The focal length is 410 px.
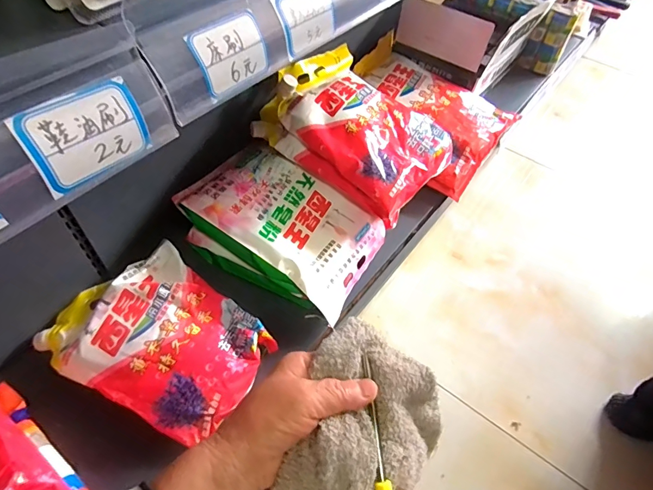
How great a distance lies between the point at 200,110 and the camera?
23.5 cm

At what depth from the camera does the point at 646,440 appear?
2.506ft

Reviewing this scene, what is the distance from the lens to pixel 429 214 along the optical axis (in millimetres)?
894

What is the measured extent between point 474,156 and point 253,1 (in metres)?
0.757

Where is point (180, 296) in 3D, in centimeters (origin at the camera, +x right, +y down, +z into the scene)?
(-23.5, 8.4, 66.5)

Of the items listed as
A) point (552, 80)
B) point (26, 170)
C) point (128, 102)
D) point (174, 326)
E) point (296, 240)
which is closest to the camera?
point (26, 170)

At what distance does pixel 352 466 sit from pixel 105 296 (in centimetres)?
53.4

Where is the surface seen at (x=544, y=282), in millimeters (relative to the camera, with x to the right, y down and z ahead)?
(523, 91, 991)

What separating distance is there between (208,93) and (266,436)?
213mm

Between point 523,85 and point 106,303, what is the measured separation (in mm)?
1220

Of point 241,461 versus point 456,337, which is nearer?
point 241,461

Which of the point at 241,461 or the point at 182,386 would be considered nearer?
the point at 241,461

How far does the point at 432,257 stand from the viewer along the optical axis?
39.85 inches

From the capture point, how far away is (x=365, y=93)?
30.74 inches

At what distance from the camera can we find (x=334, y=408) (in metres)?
0.278

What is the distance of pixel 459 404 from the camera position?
2.614 feet

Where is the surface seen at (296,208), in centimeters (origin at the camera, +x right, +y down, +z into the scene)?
(-5.2, -6.4, 72.8)

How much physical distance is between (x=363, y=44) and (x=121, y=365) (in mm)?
853

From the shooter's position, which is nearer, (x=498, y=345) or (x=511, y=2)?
(x=498, y=345)

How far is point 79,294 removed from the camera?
0.681m

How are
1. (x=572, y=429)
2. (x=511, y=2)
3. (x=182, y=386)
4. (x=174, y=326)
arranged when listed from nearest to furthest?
(x=182, y=386) → (x=174, y=326) → (x=572, y=429) → (x=511, y=2)

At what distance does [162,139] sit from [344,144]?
516 millimetres

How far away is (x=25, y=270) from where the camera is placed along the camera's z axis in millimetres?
590
